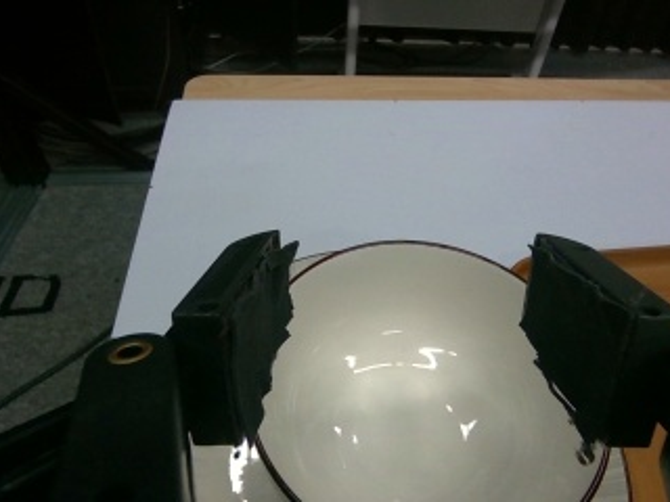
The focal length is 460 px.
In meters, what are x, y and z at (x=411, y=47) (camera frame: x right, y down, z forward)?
(0.356, -0.944, 2.078)

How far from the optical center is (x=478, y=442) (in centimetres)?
18.5

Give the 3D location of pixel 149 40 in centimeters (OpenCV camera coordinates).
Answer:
(-48.5, -55.3, 122.2)

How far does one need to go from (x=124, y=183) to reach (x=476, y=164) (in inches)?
47.93

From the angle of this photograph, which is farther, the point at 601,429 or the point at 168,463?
the point at 601,429

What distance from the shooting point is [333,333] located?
0.627 ft

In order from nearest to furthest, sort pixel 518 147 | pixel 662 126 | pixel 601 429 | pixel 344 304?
pixel 601 429, pixel 344 304, pixel 518 147, pixel 662 126

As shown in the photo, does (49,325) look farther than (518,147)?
Yes

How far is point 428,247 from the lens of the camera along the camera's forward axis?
18.1 centimetres

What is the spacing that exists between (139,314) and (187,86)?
306 mm

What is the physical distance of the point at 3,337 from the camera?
964 mm

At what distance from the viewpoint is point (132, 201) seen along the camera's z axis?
1278mm

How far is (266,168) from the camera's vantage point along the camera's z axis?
1.118ft

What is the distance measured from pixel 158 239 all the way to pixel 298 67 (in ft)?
5.240

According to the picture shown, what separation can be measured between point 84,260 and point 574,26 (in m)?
2.262

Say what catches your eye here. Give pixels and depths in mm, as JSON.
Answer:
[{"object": "bowl", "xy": [413, 385], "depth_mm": 207}]

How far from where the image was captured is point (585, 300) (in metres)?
0.078

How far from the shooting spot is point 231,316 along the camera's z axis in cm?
7.3
